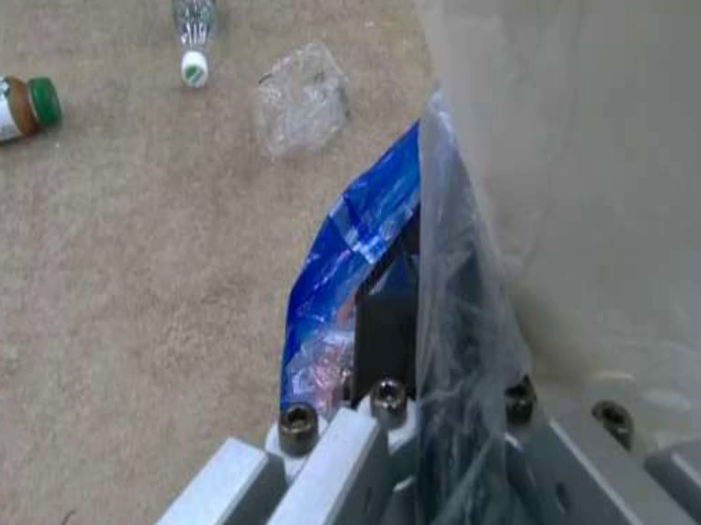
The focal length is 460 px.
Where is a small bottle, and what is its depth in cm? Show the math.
Pixel: (191, 39)
Endpoints: (175, 21), (216, 20)
Size in pixels = √((216 − 175)² + (21 − 20)²) = 41 px
True size ≈ 5.3 cm
Depth = focal length × true size ÷ size in pixels = 460 × 5.3 ÷ 41 = 59.5 cm
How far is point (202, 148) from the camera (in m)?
0.574
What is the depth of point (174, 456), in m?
0.419
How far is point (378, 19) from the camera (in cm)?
72.3
